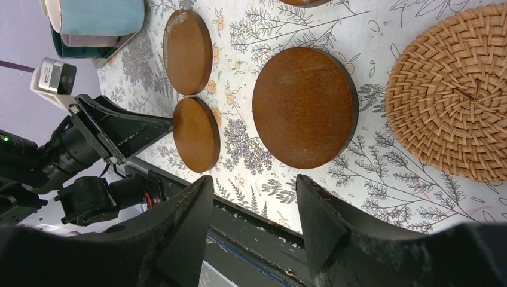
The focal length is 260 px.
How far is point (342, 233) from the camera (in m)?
0.071
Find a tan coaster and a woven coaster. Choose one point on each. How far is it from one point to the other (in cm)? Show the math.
Tan coaster: at (305, 106), depth ~ 22.5 cm
Woven coaster: at (446, 97), depth ~ 15.6 cm
Offset across the image ~ 7.4 cm
Depth offset = 22.5 - 15.6 = 6.9 cm
Straight-line distance = sqrt(offset across the image**2 + depth offset**2) = sqrt(7.4**2 + 6.9**2) = 10.1 cm
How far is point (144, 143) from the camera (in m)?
0.358
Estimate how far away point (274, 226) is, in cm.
30.4
